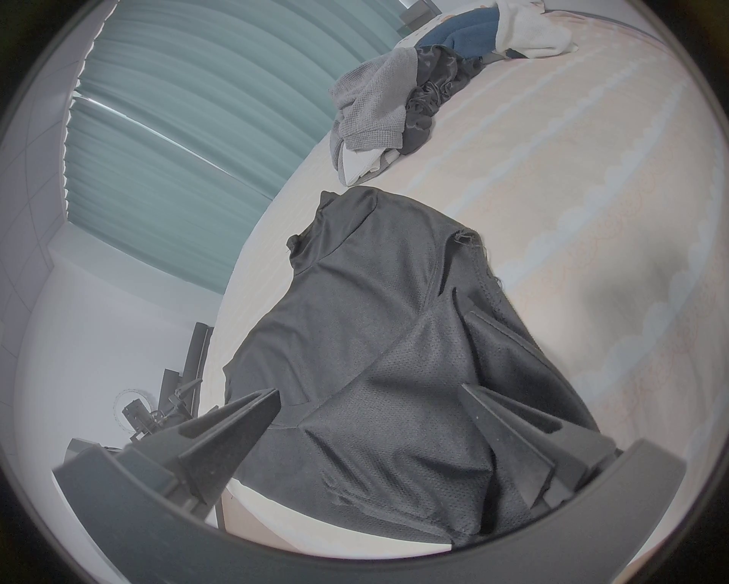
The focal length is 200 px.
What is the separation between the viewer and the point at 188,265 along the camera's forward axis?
1.748 meters

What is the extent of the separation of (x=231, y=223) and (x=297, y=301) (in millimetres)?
1780

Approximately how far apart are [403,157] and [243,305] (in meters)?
0.606

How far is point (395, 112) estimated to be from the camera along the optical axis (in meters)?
0.202

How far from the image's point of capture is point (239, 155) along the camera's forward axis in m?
1.101

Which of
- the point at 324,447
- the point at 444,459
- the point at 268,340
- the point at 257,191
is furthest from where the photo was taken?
the point at 257,191

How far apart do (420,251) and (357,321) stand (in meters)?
0.085

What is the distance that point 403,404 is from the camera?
0.361 feet

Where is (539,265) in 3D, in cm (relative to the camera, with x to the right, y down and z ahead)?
(10.5, -1.6, 9.3)

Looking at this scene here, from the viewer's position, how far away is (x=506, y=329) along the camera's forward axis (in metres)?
0.088

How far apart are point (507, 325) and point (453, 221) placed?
9.0 centimetres

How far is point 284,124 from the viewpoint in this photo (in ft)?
3.365

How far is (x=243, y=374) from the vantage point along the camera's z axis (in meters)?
0.350

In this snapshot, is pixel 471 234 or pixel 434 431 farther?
pixel 471 234

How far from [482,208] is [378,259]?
102 millimetres

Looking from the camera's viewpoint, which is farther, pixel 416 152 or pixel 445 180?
pixel 416 152

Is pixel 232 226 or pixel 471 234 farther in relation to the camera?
pixel 232 226

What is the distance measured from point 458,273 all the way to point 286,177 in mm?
1629

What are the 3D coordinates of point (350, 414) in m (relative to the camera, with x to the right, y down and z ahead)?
(-0.010, 0.088, 0.129)

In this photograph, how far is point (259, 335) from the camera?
0.343m

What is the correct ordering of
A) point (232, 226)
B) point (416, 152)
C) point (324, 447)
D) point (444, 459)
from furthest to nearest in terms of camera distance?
1. point (232, 226)
2. point (416, 152)
3. point (324, 447)
4. point (444, 459)

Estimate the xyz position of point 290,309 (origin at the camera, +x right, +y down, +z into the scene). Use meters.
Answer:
(-0.111, 0.026, 0.288)

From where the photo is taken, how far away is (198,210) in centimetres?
132.5
